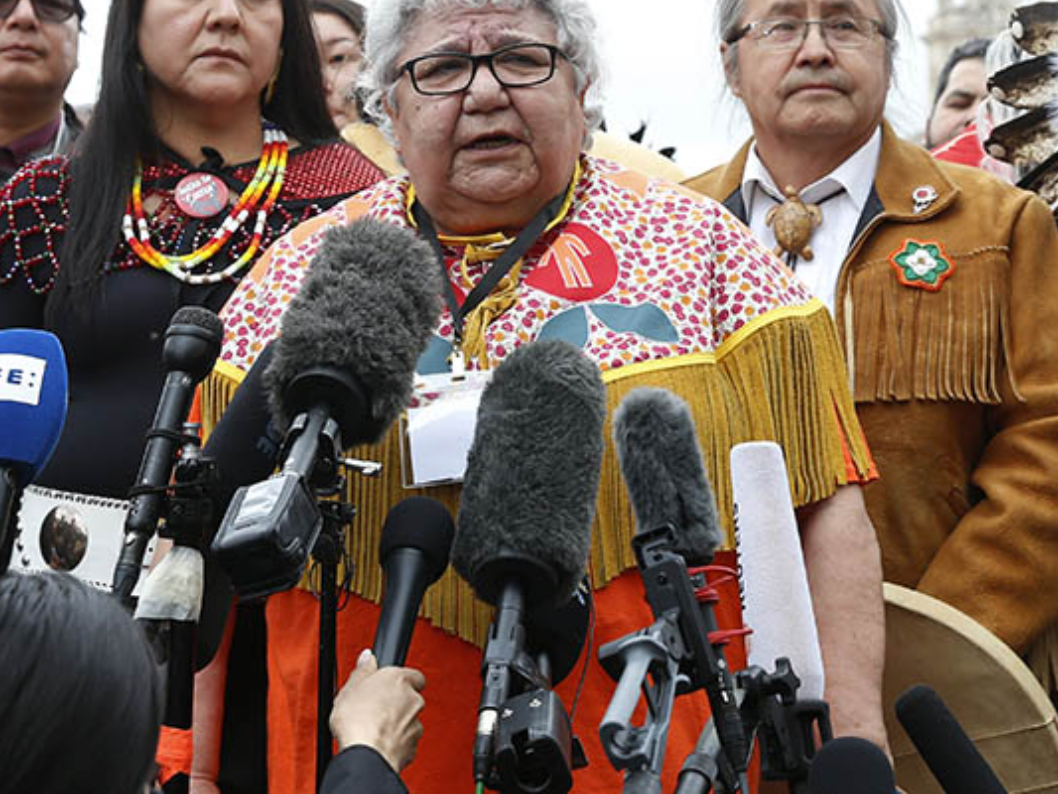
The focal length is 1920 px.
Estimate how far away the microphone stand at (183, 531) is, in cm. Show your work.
Opposite edges: (211, 469), (162, 724)
True size across the line of sight ≈ 32.4 cm
Apparent size = √((211 - 162)² + (724 - 469)²) = 260 px
Distance from the camera = focal length × true size / apparent size = 1920 × 32.4 / 260 = 239.3 cm
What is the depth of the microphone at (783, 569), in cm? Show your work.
Opposite edges: (756, 442), (800, 698)
True size across the line of sight ≈ 35.5 cm
Apparent size = √((800 - 756)² + (698 - 442)²) = 260 px
Distance from the camera = focal length × true size / apparent size = 1920 × 35.5 / 260 = 262.2 cm
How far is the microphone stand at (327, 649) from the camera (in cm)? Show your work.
Opposite edges: (343, 491), (319, 785)
True size across the line of sight ≈ 37.6 cm
Apparent size = √((343 - 319)² + (785 - 491)²) = 295 px
Distance from the camera = focal length × true size / apparent size = 1920 × 37.6 / 295 = 244.7 cm
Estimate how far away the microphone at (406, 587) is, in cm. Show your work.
Opposite edges: (425, 497), (393, 666)
True size across the line of sight ≈ 21.4 cm
Apparent size = √((425 - 393)² + (666 - 497)²) = 172 px
Distance from the camera = focal length × true size / apparent size = 1920 × 21.4 / 172 = 238.9 cm
